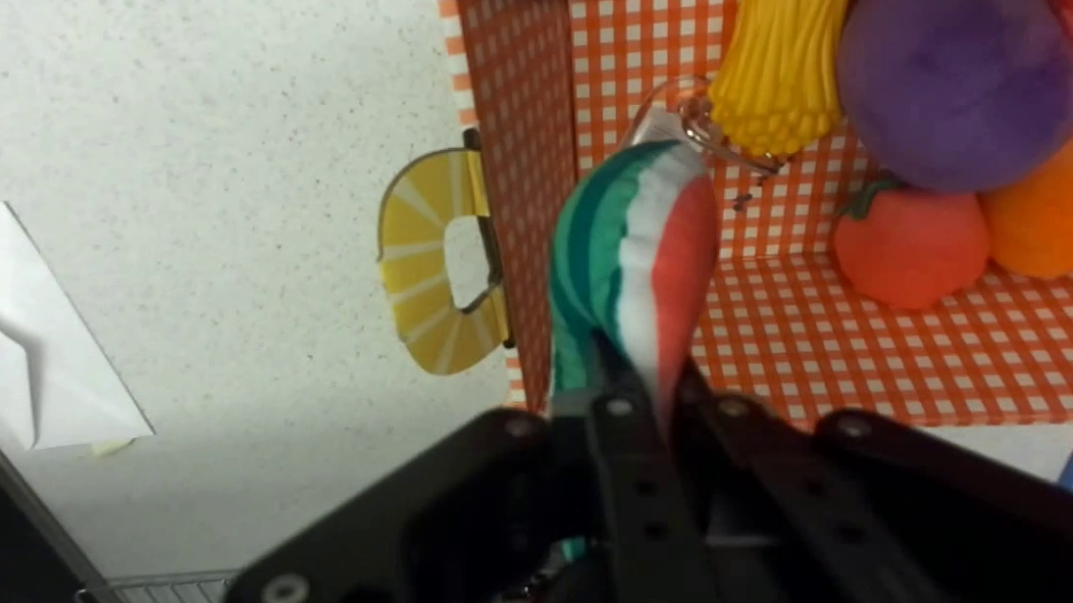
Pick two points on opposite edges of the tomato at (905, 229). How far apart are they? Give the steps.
Real size: about 4.9 cm
Edges: (886, 191), (941, 298)
Size in pixels = sqrt((941 - 886)^2 + (298 - 191)^2) = 120 px
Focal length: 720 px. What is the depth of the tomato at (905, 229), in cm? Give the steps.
Distance = focal length * real size / size in pixels = 720 * 4.9 / 120 = 29.4 cm
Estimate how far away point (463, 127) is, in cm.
22.1
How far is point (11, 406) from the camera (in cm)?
43.6
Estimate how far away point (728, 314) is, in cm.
31.6
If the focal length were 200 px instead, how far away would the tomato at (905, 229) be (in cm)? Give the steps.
Distance = focal length * real size / size in pixels = 200 * 4.9 / 120 = 8.2 cm
